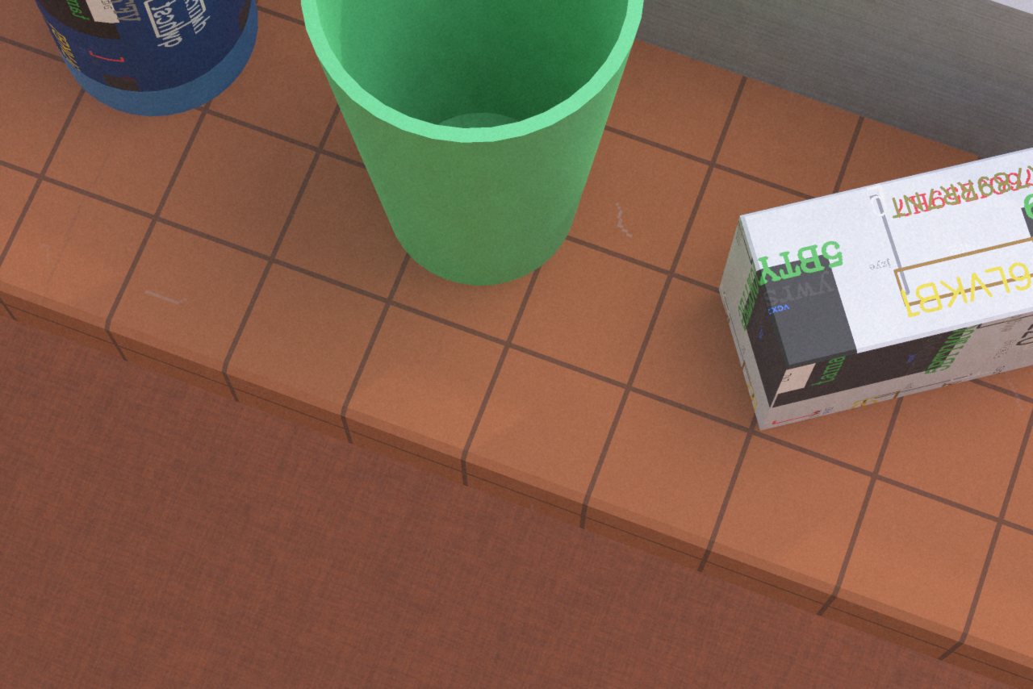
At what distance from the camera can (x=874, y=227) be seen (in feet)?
1.494

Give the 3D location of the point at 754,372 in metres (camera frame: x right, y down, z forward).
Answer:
(0.056, 0.007, 0.484)

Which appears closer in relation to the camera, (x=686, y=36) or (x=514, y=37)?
(x=514, y=37)

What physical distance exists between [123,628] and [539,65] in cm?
94.9

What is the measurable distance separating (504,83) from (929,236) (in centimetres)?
11.3

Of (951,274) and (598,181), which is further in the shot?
(598,181)

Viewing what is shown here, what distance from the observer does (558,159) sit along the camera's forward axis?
42.3 centimetres

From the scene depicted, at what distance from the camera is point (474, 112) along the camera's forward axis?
51.5 centimetres

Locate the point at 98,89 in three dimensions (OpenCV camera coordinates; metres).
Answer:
(-0.105, -0.064, 0.512)

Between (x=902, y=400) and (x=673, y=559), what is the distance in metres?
0.069

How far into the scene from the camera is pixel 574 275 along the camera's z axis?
0.507 metres

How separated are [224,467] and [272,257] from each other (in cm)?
90.2

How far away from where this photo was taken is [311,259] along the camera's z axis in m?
0.508

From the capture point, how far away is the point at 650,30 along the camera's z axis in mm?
519

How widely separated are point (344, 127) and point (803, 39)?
0.117 m

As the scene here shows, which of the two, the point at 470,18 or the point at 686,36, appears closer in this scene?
the point at 470,18

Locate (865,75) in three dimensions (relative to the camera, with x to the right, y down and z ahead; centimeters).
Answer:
(8.5, -6.6, 49.9)

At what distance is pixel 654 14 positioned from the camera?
0.510 meters

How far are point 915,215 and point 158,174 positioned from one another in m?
0.189

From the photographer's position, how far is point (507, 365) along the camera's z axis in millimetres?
500

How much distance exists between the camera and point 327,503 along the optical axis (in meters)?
1.386
